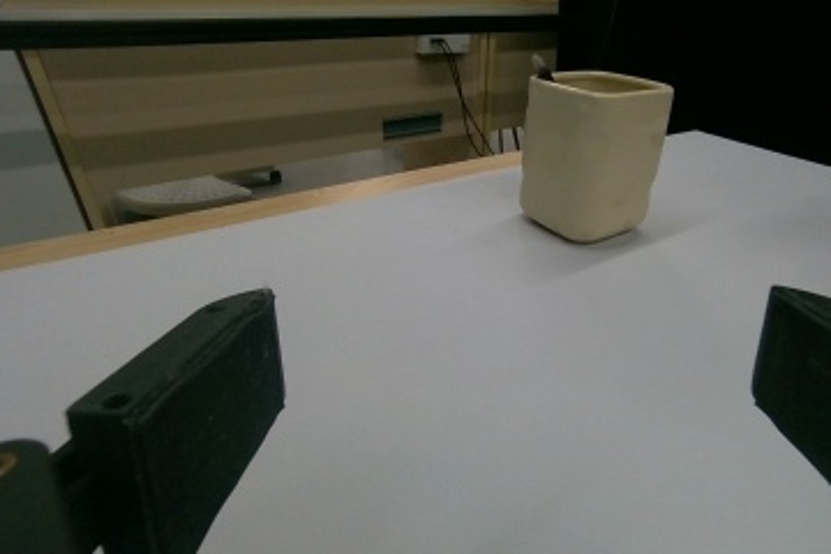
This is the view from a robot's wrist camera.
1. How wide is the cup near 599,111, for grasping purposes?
About 9.9 cm, judging by the image.
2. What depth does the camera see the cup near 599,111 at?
Depth: 31.3 cm.
